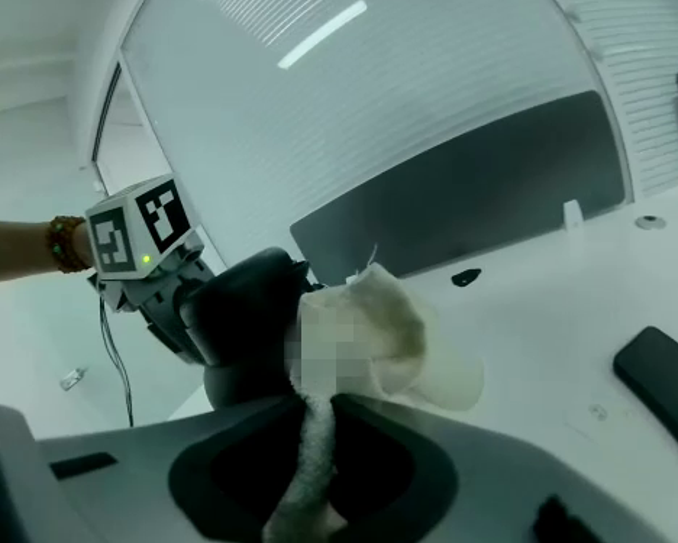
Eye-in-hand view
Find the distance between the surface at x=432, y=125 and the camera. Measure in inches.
16.6 in
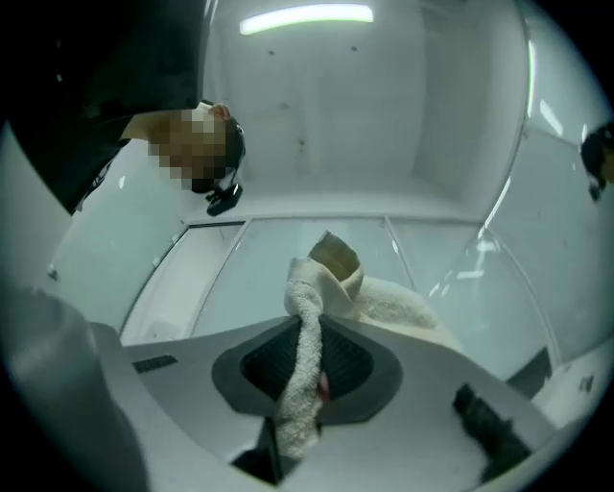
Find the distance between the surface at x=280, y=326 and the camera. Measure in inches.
3.4 in
